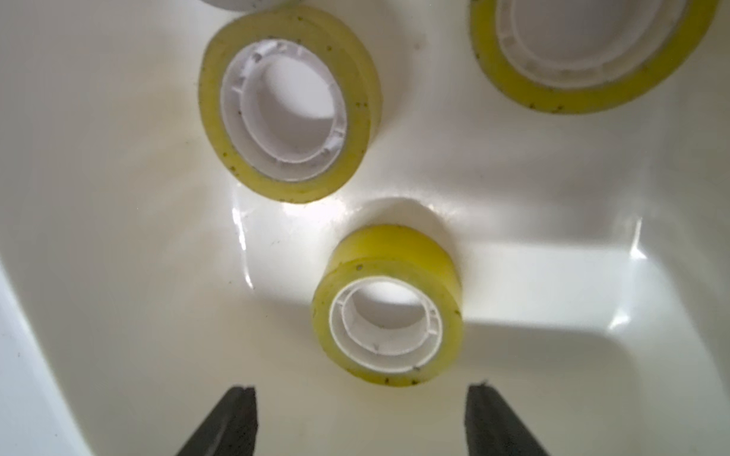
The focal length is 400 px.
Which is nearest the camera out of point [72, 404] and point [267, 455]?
point [72, 404]

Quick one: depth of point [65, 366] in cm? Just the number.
9.5

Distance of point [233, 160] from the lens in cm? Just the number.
11.2

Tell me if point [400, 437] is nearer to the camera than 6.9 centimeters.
No.

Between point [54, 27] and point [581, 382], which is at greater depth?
point [581, 382]

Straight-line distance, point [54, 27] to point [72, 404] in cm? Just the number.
8.1

